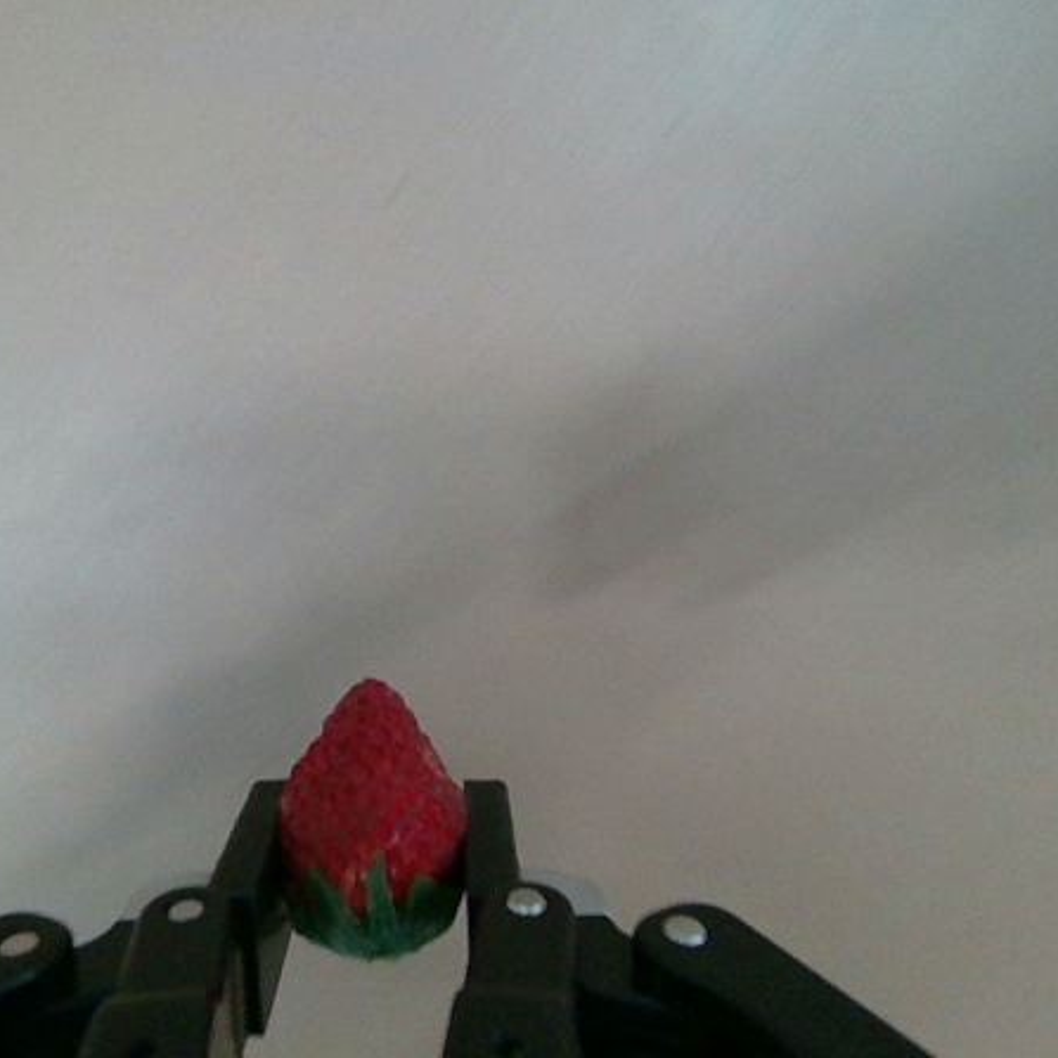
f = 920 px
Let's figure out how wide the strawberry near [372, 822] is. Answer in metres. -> Probably around 0.028 m.
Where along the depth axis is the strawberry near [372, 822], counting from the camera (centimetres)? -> I'd estimate 13.0 cm.
